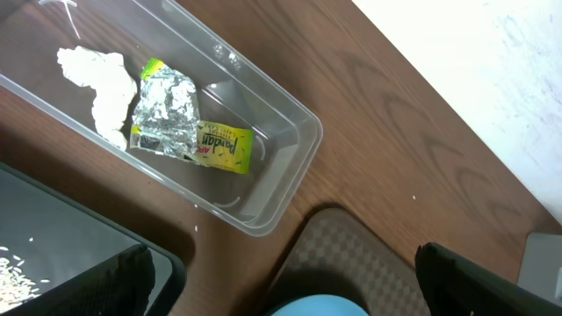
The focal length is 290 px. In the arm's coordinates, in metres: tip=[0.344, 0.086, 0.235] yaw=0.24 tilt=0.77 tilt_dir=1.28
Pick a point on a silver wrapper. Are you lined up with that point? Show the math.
Silver wrapper: at (167, 110)
Where the gripper would land, going straight down: (183, 226)
Offset right in the image ≈ -0.028 m
Offset up in the image ≈ 0.120 m
Image right, in the arm's axes = (cos(yaw), sin(yaw)) = (cos(0.24), sin(0.24)) = (0.971, 0.238)
Image up, in the arm's axes = (-sin(yaw), cos(yaw)) = (-0.238, 0.971)
Move = offset right × image right + offset up × image up = -0.028 × (0.971, 0.238) + 0.120 × (-0.238, 0.971) = (-0.056, 0.110) m
New position = tip + move = (0.344, 0.086) + (-0.056, 0.110) = (0.288, 0.196) m
Length of the move = √((-0.056)² + 0.110²) = 0.123 m
Lined up (within 0.02 m)? 0.123 ≥ 0.02, so no
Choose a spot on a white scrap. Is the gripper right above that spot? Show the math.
White scrap: at (92, 68)
Where the gripper would land, going straight down: (183, 226)
Offset right in the image ≈ -0.098 m
Offset up in the image ≈ 0.151 m
Image right, in the arm's axes = (cos(yaw), sin(yaw)) = (cos(0.24), sin(0.24)) = (0.971, 0.238)
Image up, in the arm's axes = (-sin(yaw), cos(yaw)) = (-0.238, 0.971)
Move = offset right × image right + offset up × image up = -0.098 × (0.971, 0.238) + 0.151 × (-0.238, 0.971) = (-0.131, 0.123) m
New position = tip + move = (0.344, 0.086) + (-0.131, 0.123) = (0.213, 0.209) m
Length of the move = √((-0.131)² + 0.123²) = 0.180 m
Lined up (within 0.02 m)? 0.180 ≥ 0.02, so no
